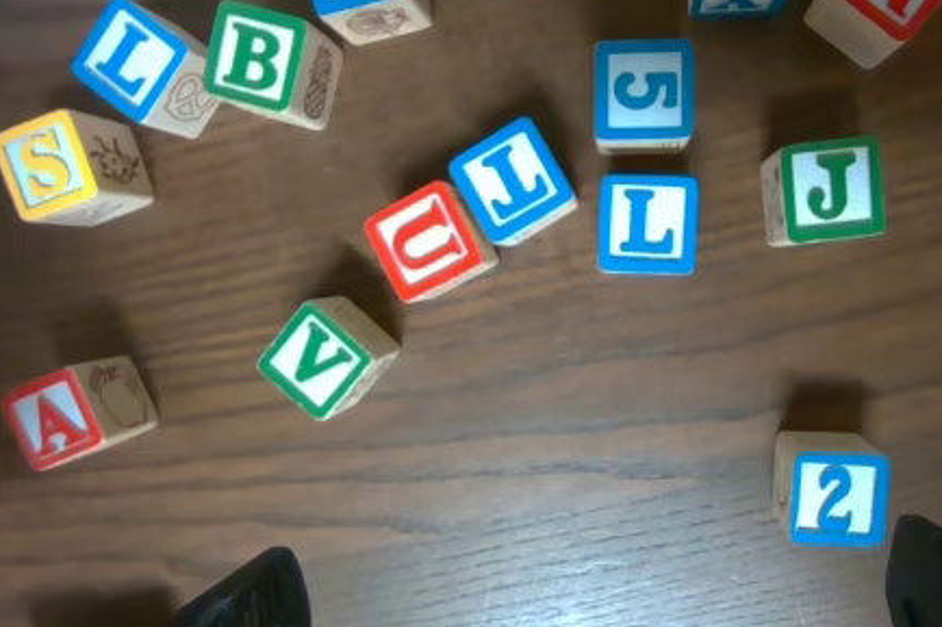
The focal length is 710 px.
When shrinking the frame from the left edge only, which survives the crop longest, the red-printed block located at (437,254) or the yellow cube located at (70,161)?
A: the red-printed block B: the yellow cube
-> A
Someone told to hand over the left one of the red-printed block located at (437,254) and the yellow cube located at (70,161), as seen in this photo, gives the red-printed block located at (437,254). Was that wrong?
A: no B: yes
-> B
